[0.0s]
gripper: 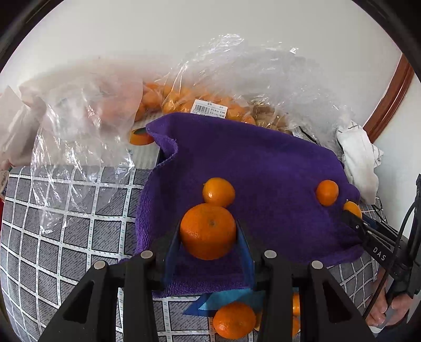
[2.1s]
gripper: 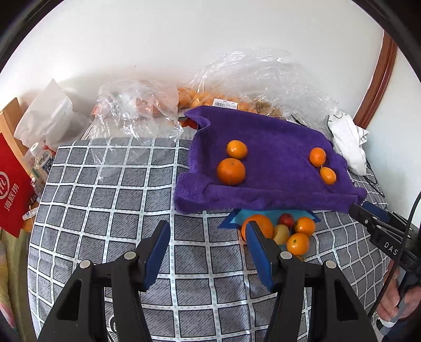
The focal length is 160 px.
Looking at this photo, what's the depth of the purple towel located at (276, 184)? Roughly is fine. Close to 25 cm.
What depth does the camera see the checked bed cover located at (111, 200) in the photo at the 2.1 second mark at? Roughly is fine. Approximately 20 cm.
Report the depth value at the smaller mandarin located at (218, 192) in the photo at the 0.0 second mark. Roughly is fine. 16 cm.
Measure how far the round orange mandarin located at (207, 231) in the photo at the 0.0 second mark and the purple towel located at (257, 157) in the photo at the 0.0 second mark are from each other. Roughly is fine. Roughly 17 cm.
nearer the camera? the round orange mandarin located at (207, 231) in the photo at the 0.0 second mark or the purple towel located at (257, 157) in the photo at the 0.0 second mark That would be the round orange mandarin.
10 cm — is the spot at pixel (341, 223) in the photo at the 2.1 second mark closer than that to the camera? no
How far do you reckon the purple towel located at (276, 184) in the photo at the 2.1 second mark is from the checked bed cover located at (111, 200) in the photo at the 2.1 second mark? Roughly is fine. That's roughly 25 cm.
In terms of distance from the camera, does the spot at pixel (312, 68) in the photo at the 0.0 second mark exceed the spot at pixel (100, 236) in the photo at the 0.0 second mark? yes
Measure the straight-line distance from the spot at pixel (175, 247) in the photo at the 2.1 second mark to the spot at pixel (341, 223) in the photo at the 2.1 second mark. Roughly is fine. Approximately 29 cm.
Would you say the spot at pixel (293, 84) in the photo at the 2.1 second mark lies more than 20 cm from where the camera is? yes
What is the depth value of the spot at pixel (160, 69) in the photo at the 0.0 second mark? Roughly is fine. Estimated at 24 cm.
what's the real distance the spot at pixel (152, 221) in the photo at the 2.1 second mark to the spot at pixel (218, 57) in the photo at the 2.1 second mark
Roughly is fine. Straight line: 41 cm.
